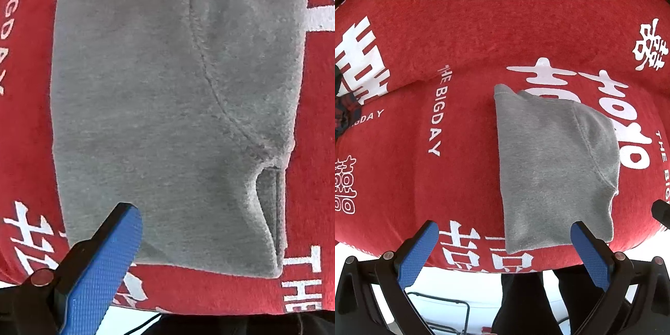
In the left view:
Operator: Given the surface at (x=75, y=131) and the surface at (x=224, y=66), return the one farther from the camera.
Robot: surface at (x=75, y=131)
Operator: Given the surface at (x=89, y=68) and the surface at (x=245, y=112), return the one farther from the camera.
Robot: surface at (x=89, y=68)
Operator: Estimate the camera's range to the surface at (x=309, y=13). (Unit: inches) Just the number.
Robot: 10.6
Operator: Can you tell if the surface at (x=223, y=29) is more than 6 inches away from the camera?
Robot: Yes
Operator: Given 20 inches, is the surface at (x=112, y=93) nearer the camera than that?
Robot: Yes
Operator: What's the spatial distance between the surface at (x=245, y=112) and the surface at (x=224, y=66)? (Unit: inches) Just the number.
Robot: 1.6
Operator: What's the as-the-crow-flies distance from the surface at (x=89, y=68) to the surface at (x=223, y=29)? (Unit: inches) Just the number.
Robot: 4.8
